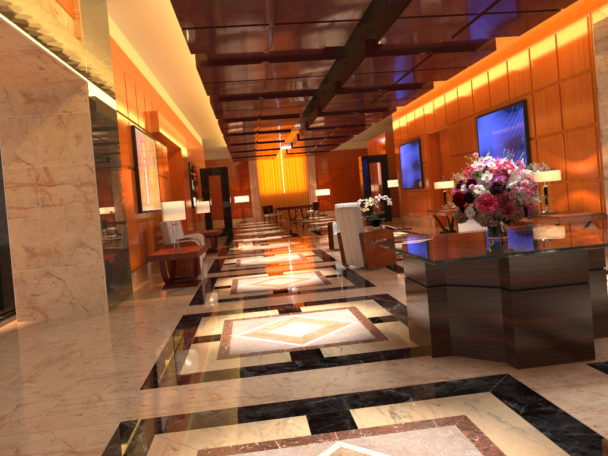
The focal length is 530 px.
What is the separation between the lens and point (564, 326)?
3283 millimetres

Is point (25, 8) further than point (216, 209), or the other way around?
point (216, 209)

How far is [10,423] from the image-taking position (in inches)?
122

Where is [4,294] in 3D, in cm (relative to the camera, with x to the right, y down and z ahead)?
(-405, 119, 711)

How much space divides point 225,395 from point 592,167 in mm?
6810

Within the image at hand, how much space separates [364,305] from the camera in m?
5.46

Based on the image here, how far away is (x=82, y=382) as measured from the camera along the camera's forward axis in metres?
3.72

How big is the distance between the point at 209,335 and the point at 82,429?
188cm

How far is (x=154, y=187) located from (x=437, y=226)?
8241mm

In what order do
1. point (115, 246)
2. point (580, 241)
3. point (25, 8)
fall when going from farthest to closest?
point (115, 246) > point (25, 8) > point (580, 241)

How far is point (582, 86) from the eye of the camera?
7.88m

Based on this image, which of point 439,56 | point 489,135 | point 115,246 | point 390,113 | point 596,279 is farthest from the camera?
point 390,113

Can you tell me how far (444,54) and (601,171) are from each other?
297cm

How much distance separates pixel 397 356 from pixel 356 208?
13.7ft

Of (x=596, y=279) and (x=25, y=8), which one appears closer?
(x=596, y=279)

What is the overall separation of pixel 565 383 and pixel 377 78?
305 inches

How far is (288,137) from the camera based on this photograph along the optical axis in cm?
2601

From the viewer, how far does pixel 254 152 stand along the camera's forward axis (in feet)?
76.9

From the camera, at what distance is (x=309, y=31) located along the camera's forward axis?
22.1 ft

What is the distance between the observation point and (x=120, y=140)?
781 cm

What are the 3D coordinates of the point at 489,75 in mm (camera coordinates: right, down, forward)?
(3789, -2680, 10743)

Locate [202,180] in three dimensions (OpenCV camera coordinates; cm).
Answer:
(-363, -96, 1888)
